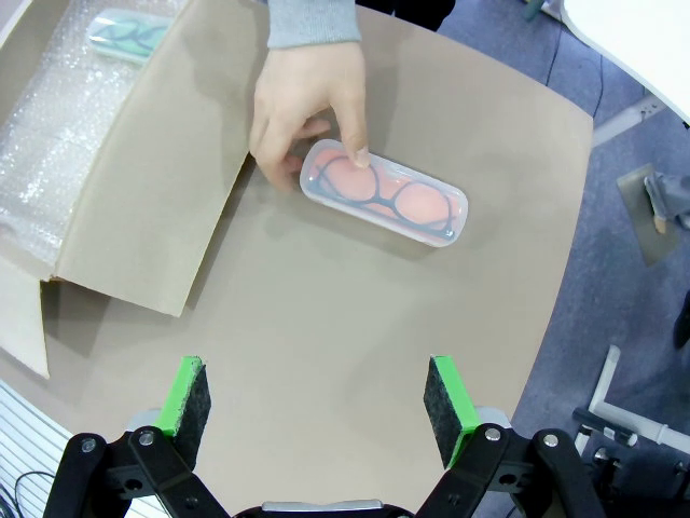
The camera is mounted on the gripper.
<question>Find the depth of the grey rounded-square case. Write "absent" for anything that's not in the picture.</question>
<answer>absent</answer>
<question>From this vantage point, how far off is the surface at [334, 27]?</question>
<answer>Looking through the camera, the surface at [334, 27] is about 10.3 inches away.</answer>
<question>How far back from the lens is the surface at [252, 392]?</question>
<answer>In this image, the depth of the surface at [252, 392] is roughly 14.4 inches.</answer>
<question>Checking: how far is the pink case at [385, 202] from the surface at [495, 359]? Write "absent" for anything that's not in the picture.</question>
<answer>Measured in 3D, the distance from the pink case at [385, 202] to the surface at [495, 359] is 7.8 inches.</answer>
